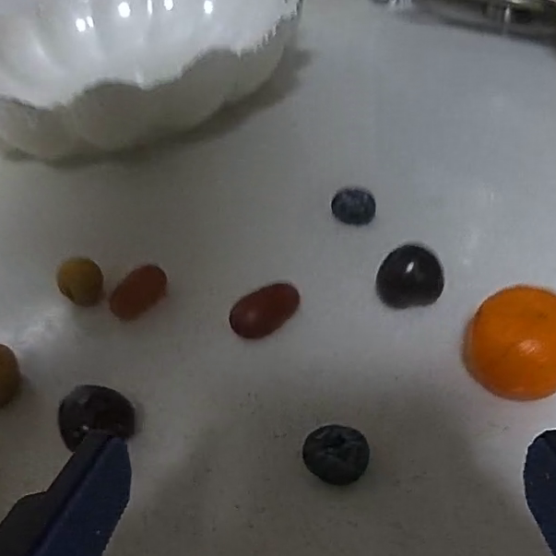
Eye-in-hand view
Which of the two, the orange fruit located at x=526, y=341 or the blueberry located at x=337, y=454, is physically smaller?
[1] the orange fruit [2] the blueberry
[2] the blueberry
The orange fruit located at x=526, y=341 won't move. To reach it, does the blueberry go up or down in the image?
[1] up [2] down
[1] up
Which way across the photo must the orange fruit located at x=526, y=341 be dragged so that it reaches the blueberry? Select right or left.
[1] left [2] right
[1] left
